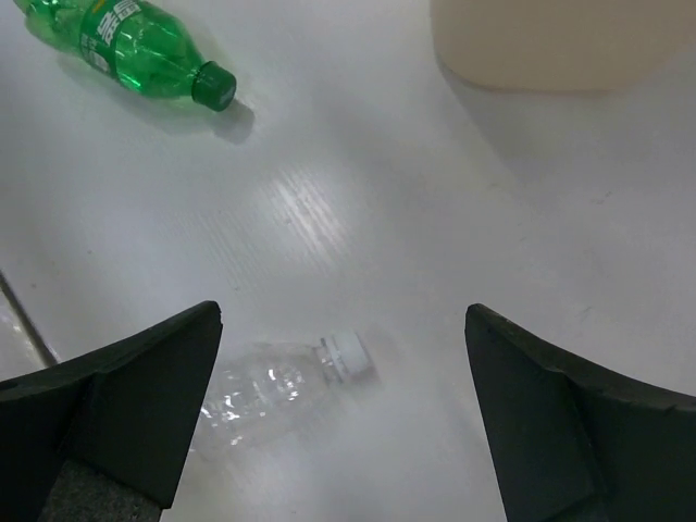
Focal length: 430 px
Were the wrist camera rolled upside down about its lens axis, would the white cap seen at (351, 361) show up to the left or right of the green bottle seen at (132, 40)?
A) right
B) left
B
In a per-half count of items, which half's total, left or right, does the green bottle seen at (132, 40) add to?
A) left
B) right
A
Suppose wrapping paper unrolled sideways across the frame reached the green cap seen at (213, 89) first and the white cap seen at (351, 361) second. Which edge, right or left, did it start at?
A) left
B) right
A
